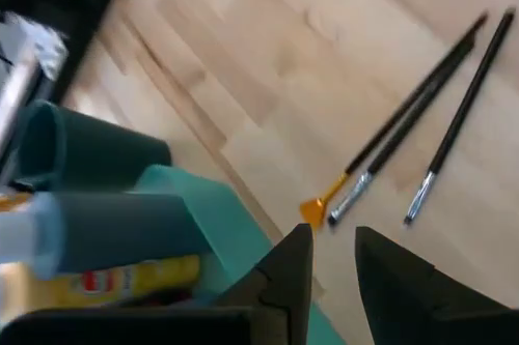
the silver ferrule at (365, 178) forward distance from tips along the tool axis	5 inches.
the thin paintbrush at (503, 26) in-plane fingertip correction	4 inches right and 3 inches up.
the silver ferrule at (365, 178) horizontal side vs hand	Right.
the thin paintbrush at (503, 26) ahead of fingertips along the approach axis	5 inches.
